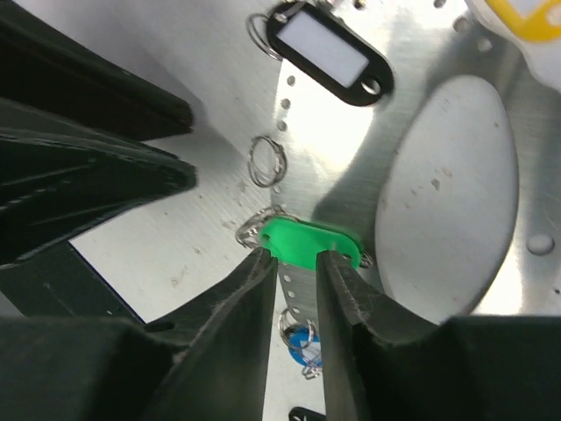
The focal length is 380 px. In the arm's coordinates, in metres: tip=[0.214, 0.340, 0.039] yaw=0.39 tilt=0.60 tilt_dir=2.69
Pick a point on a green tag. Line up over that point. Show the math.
Green tag: pixel (293, 239)
Going straight down, the gripper lands at: (321, 225)
Offset right in the image ≈ -0.011 m
Offset up in the image ≈ -0.006 m
Image right, in the arm's axes = (cos(yaw), sin(yaw)) = (cos(0.39), sin(0.39)) = (0.925, 0.380)
Image up, in the arm's axes = (-sin(yaw), cos(yaw)) = (-0.380, 0.925)
Move = offset right · image right + offset up · image up = -0.011 · (0.925, 0.380) + (-0.006) · (-0.380, 0.925) = (-0.008, -0.010) m
New position = tip + move = (0.214, 0.340) + (-0.008, -0.010) = (0.206, 0.330) m
Distance to move = √((-0.008)² + (-0.010)²) = 0.013 m
Already lined up (within 0.02 m)? 0.013 < 0.02, so yes
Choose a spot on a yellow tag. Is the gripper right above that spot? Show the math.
Yellow tag: pixel (557, 17)
Going straight down, the gripper lands at: (321, 225)
Offset right in the image ≈ 0.073 m
Offset up in the image ≈ 0.085 m
Image right, in the arm's axes = (cos(yaw), sin(yaw)) = (cos(0.39), sin(0.39)) = (0.925, 0.380)
Image up, in the arm's axes = (-sin(yaw), cos(yaw)) = (-0.380, 0.925)
Move = offset right · image right + offset up · image up = 0.073 · (0.925, 0.380) + 0.085 · (-0.380, 0.925) = (0.035, 0.106) m
New position = tip + move = (0.214, 0.340) + (0.035, 0.106) = (0.249, 0.446) m
Distance to move = √(0.035² + 0.106²) = 0.112 m
Lined up (within 0.02 m)? 0.112 ≥ 0.02, so no
